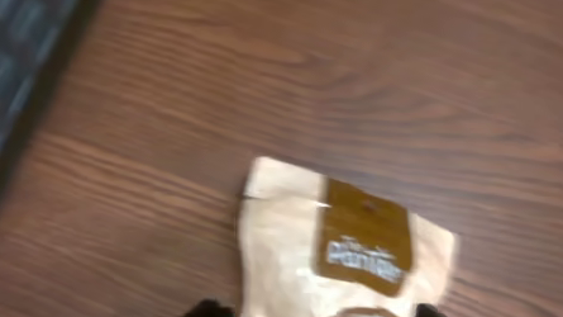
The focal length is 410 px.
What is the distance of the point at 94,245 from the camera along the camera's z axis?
28.1 centimetres

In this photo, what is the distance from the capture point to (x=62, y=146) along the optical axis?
0.299m

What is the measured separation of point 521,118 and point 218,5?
0.256 m

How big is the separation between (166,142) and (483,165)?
0.235 meters

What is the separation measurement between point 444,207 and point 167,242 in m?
0.197

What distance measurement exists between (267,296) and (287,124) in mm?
128

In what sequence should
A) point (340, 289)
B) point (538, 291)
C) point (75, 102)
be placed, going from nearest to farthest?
point (340, 289)
point (538, 291)
point (75, 102)

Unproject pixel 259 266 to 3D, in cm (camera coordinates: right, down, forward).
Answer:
(-1.2, 6.1, 23.0)

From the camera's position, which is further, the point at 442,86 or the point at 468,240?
the point at 442,86

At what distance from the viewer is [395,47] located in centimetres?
32.6

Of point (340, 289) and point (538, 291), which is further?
point (538, 291)

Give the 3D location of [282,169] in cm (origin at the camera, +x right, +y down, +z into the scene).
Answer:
(0.1, 0.7, 25.3)

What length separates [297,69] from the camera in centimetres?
31.9

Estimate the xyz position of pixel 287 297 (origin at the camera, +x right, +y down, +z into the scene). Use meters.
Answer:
(0.004, 0.076, 0.222)

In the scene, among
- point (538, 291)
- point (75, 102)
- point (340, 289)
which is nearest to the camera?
point (340, 289)

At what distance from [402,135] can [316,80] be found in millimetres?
77

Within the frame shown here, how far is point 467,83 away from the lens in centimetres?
31.8

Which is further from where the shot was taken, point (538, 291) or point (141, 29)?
point (141, 29)

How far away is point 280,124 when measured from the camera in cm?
30.6

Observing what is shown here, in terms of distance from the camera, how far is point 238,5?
0.334m

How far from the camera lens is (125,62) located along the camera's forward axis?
31.8 cm

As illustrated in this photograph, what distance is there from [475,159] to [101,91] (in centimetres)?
28.0

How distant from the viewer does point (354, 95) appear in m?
0.313
